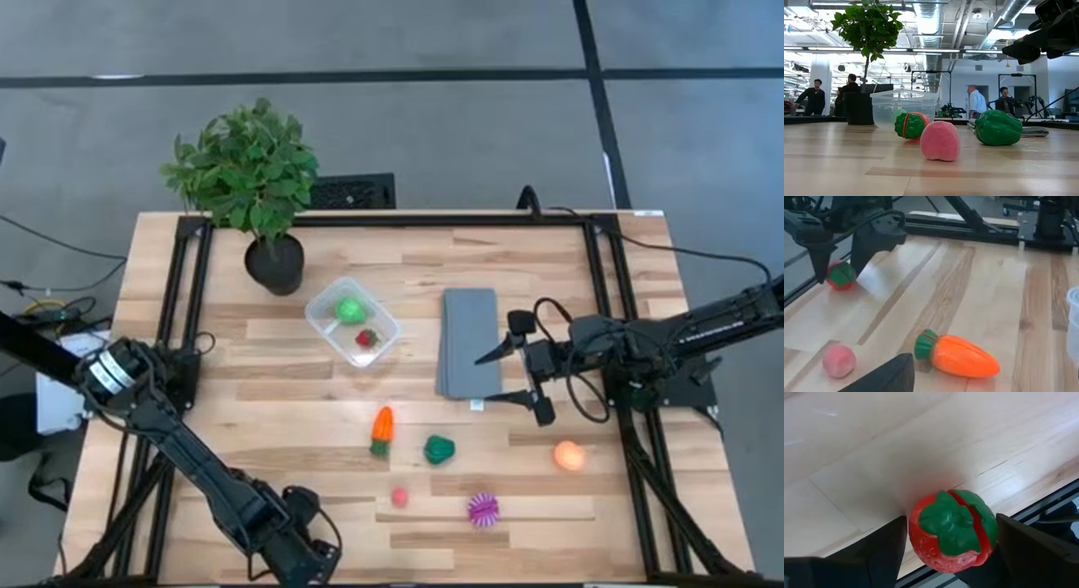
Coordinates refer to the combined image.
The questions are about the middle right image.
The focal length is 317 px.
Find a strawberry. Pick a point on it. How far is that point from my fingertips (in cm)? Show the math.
Where the fingertips would meet: pixel (998, 363), depth ~ 10.9 cm
Strawberry: pixel (841, 276), depth ~ 46.3 cm
Ahead = object depth - fingertip depth = 46.3 - 10.9 = 35.4 cm
Right of the fingertips ~ -19.5 cm
Down from the fingertips ~ -6.7 cm
Total distance = sqrt(ahead**2 + right**2 + down**2) = sqrt(35.4**2 + (-19.5)**2 + (-6.7)**2) = 41.0 cm
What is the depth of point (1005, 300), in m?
0.469
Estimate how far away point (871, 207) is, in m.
0.423
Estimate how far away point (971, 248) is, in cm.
63.9
